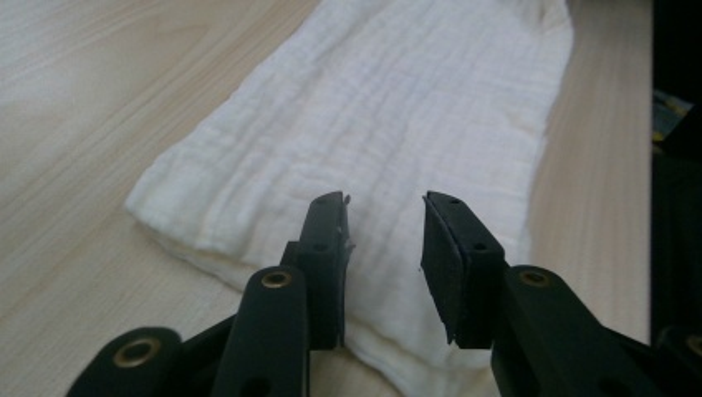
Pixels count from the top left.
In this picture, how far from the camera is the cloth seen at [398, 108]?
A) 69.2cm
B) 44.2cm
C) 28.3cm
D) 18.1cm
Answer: D)
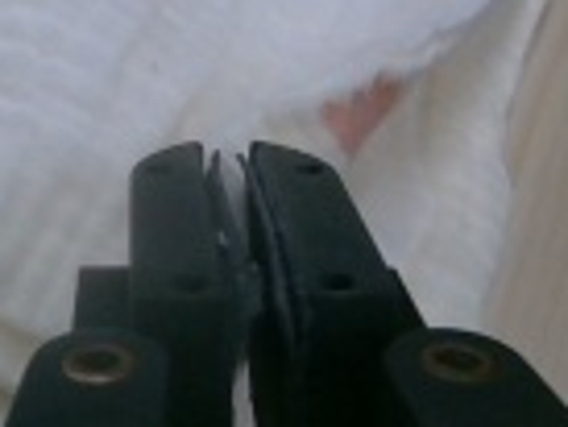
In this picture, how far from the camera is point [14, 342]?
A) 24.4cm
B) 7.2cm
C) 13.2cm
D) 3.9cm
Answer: C)
